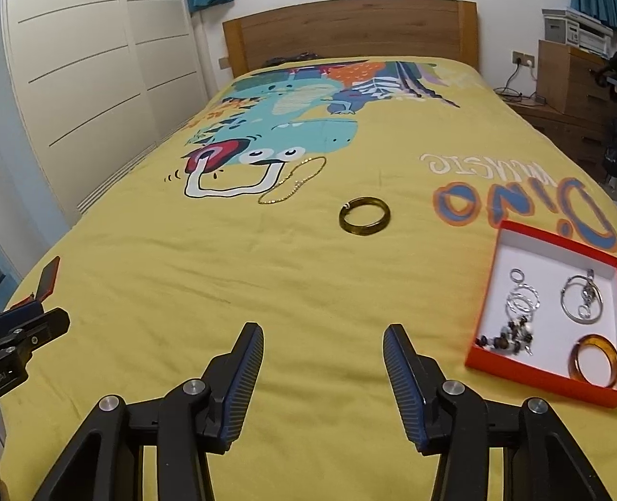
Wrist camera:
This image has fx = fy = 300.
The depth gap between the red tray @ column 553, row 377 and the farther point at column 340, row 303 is 6 in.
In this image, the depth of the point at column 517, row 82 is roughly 52 in.
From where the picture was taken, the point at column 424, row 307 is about 12 in away.
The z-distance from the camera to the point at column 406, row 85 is 43 in.
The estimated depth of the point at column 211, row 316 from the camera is 14 in.
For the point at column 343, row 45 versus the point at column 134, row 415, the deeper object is the point at column 343, row 45.
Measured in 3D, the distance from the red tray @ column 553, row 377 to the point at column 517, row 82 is 78 in.
